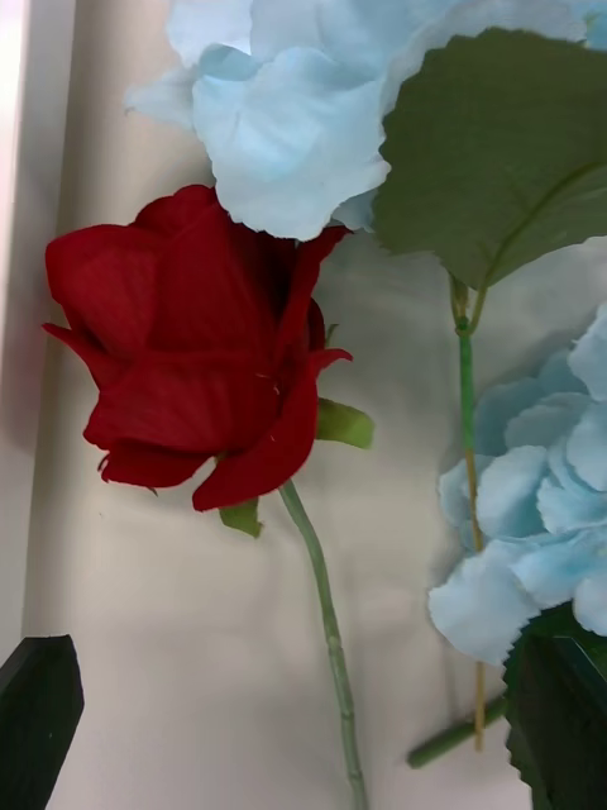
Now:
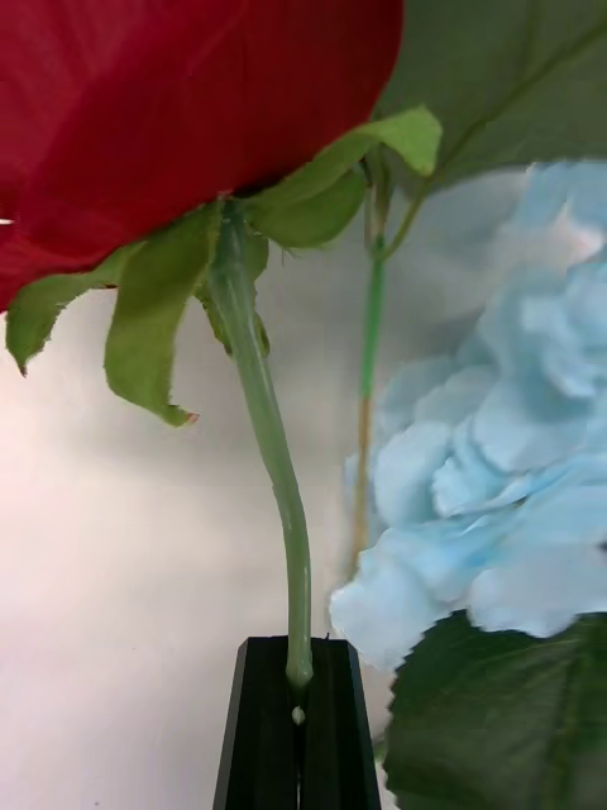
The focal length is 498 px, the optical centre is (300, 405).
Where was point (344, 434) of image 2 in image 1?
[437, 454]
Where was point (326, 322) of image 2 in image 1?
[422, 352]
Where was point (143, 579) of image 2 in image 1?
[263, 589]
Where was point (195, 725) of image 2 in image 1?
[308, 715]
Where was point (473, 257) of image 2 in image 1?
[551, 286]
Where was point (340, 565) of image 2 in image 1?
[433, 570]
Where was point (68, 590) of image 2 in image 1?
[199, 602]
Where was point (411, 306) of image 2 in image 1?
[496, 335]
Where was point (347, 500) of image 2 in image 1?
[439, 512]
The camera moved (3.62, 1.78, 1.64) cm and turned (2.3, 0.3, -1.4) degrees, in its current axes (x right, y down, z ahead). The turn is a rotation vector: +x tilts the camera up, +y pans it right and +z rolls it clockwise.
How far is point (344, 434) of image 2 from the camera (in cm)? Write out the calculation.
In image 1: (437, 454)
Lens distortion: small
Without the rotation = (437, 454) rotated by (-2.3, -0.3, 1.4) degrees = (433, 478)
Disparity in x = 433 - 344 = 89 px
Pixels from centre = 433 - 300 = 133 px
Depth = (focal length * move right - pixels from centre * move ahead) / disparity = (498 * 3.62 - 133 * 1.64) / 89 = (1802.76 - 218.12) / 89 = 1584.64 / 89 = 17.8 cm
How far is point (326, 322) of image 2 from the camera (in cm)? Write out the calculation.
In image 1: (422, 352)
Lens distortion: small
Without the rotation = (422, 352) rotated by (-2.3, -0.3, 1.4) degrees = (420, 375)
Disparity in x = 420 - 326 = 94 px
Pixels from centre = 420 - 300 = 120 px
Depth = (focal length * move right - pixels from centre * move ahead) / disparity = (498 * 3.62 - 120 * 1.64) / 94 = (1802.76 - 196.8) / 94 = 1605.96 / 94 = 17.1 cm
